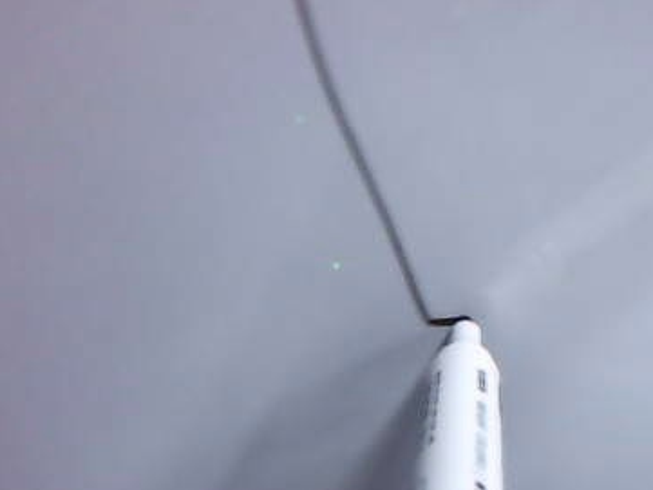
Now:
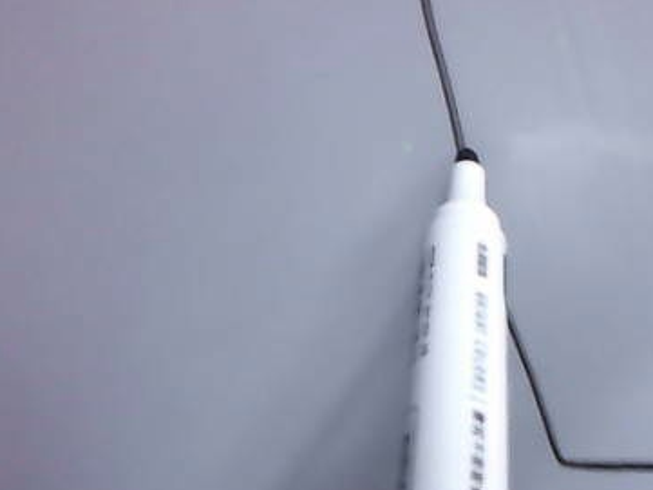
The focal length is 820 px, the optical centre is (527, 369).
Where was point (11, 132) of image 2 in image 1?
out of view
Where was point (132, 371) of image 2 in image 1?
out of view
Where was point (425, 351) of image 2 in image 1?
moved
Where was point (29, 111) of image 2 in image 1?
out of view
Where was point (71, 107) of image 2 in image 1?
out of view
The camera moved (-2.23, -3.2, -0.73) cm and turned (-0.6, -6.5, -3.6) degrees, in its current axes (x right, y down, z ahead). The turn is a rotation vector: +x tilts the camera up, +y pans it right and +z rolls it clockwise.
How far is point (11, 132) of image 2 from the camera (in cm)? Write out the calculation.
Match in image 1: out of view, so can't triangulate
Depth ≈ 20.1 cm
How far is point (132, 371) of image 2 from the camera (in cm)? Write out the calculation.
Match in image 1: out of view, so can't triangulate
Depth ≈ 23.3 cm
